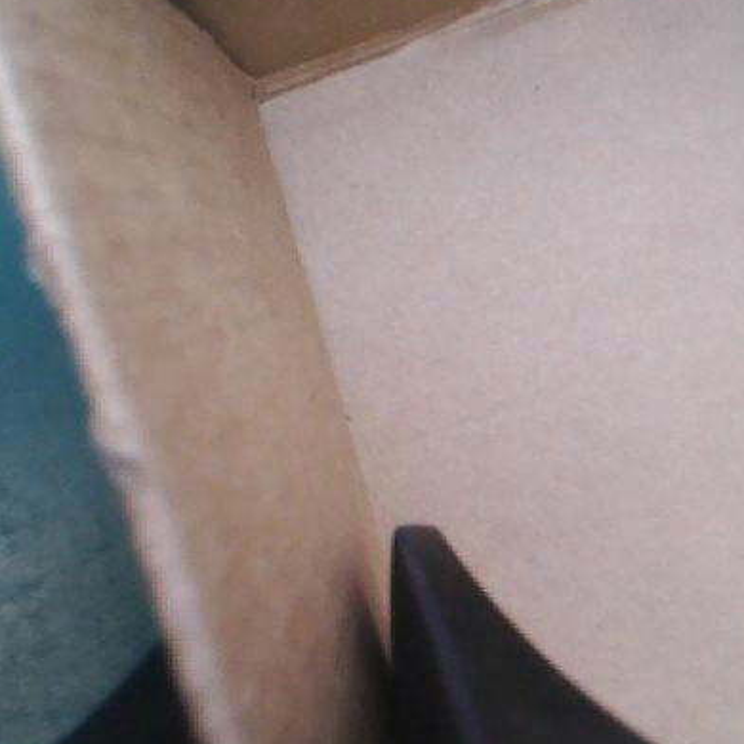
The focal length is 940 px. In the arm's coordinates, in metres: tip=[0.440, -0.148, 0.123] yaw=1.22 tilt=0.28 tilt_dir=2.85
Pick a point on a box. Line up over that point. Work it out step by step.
Box: at (521, 247)
Spot straight below the gripper: (340, 513)
Error right in the picture ≈ 0.032 m
Error up in the picture ≈ 0.045 m
Picture right, in the arm's axes = (cos(yaw), sin(yaw)) = (cos(1.22), sin(1.22)) = (0.344, 0.939)
Picture up, in the arm's axes = (-sin(yaw), cos(yaw)) = (-0.939, 0.344)
Move = error right · picture right + error up · picture up = 0.032 · (0.344, 0.939) + 0.045 · (-0.939, 0.344) = (-0.031, 0.046) m
Target = tip + move = (0.440, -0.148) + (-0.031, 0.046) = (0.409, -0.102) m
Distance to move = √((-0.031)² + 0.046²) = 0.055 m
Lined up already (within 0.02 m)? 0.055 ≥ 0.02, so no
